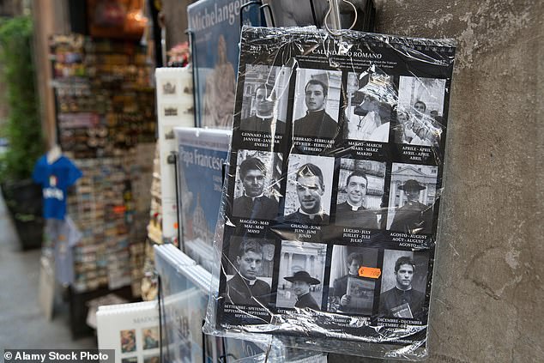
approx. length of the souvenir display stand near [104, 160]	1.74 m
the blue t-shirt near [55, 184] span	0.33 m
